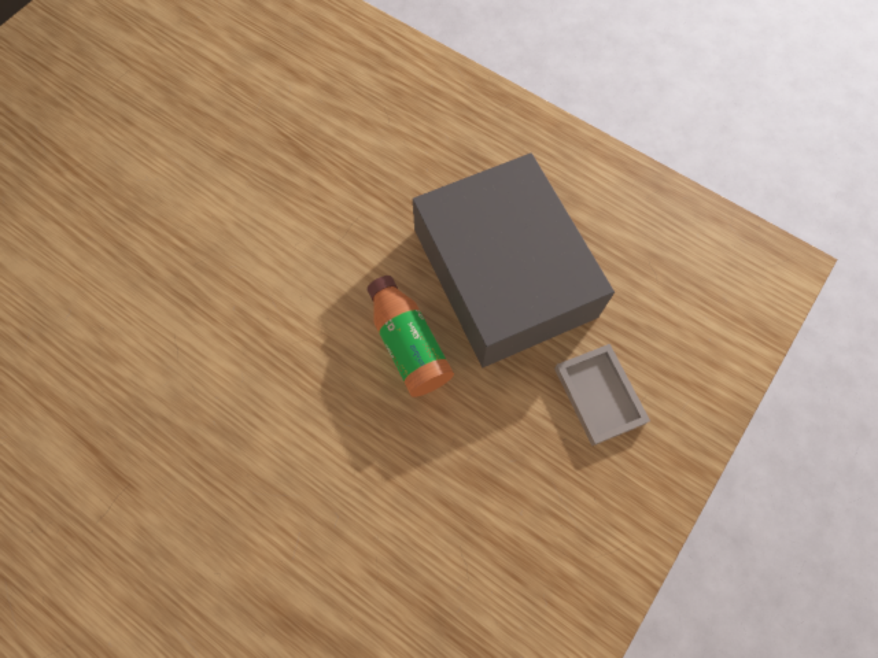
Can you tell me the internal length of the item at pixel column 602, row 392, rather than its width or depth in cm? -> Approx. 7 centimeters.
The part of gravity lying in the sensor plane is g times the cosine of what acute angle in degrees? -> Approx. 69°.
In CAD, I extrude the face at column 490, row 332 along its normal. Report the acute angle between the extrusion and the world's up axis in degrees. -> Approx. 1°.
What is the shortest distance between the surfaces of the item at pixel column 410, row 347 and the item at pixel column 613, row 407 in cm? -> Approx. 11 centimeters.
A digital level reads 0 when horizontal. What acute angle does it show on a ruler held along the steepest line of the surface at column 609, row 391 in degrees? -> Approx. 0°.
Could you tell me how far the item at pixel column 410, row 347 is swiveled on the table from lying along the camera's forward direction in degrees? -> Approx. 27°.
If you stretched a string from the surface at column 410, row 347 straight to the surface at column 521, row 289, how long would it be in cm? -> Approx. 12 centimeters.
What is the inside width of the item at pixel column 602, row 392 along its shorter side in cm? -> Approx. 5 centimeters.
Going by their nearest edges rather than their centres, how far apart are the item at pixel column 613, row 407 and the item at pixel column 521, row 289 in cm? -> Approx. 3 centimeters.
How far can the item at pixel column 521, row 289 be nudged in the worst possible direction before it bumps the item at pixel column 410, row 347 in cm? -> Approx. 3 centimeters.
